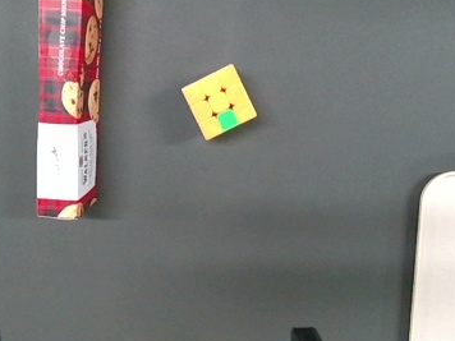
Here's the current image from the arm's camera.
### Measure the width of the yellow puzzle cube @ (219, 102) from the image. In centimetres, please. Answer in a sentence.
It measures about 5.5 cm.

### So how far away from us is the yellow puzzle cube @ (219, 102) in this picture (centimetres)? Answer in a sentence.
It's 47.8 cm away.

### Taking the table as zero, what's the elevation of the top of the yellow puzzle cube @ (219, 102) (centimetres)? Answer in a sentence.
Its top is 5.9 cm up.

